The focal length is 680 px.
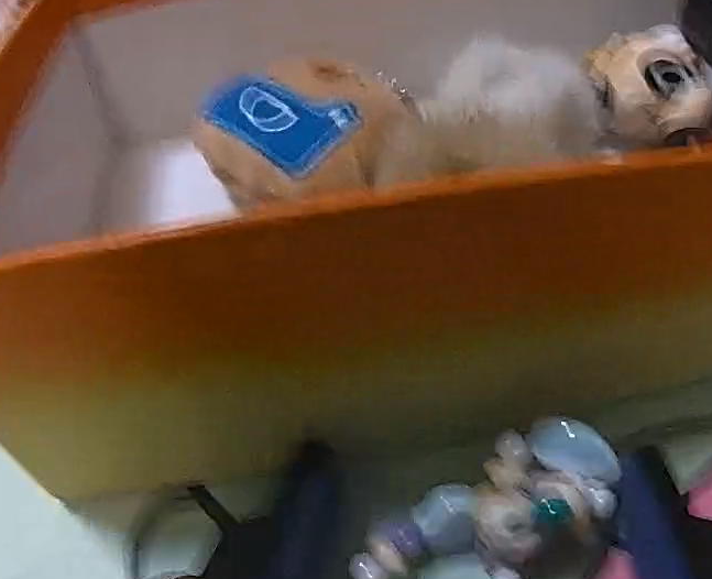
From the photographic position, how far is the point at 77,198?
16.7 cm

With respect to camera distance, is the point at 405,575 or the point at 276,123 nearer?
the point at 405,575

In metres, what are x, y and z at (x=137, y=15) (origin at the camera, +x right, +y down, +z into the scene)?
(-0.065, -0.077, 0.176)

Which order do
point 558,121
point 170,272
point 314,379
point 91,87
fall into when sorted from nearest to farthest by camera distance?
point 170,272, point 314,379, point 558,121, point 91,87

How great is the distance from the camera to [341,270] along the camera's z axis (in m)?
0.089

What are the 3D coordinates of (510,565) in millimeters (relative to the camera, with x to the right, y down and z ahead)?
(25, 48, 108)

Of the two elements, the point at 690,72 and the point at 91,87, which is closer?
the point at 690,72

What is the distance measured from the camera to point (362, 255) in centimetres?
8.7

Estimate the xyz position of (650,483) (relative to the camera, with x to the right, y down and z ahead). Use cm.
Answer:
(4.6, 3.1, 9.6)

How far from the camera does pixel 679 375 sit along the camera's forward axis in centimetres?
12.7

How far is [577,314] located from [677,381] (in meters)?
0.043

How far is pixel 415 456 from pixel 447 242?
5.8cm

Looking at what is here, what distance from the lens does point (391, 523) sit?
0.115 meters

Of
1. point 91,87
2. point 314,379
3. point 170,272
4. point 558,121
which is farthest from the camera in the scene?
point 91,87

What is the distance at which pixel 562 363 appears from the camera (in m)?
0.114

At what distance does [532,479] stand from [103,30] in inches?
6.47

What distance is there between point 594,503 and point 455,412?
31 millimetres

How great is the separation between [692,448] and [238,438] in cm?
9.0

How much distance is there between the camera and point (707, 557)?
7.8 cm

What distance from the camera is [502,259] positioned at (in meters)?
0.091

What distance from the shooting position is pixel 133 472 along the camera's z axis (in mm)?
124

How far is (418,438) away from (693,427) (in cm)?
5.8
